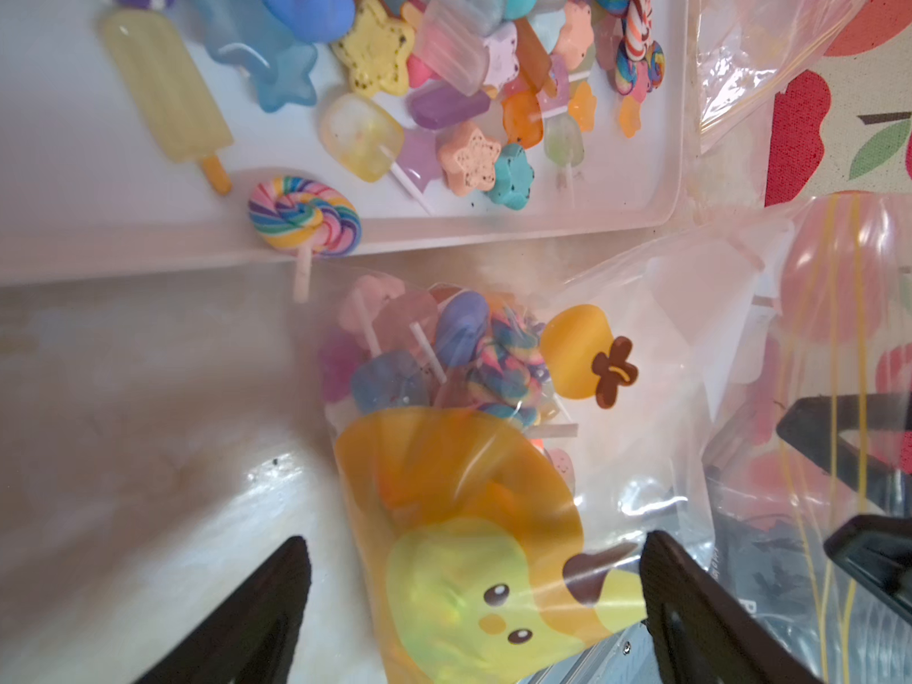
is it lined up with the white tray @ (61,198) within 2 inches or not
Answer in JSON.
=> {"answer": false}
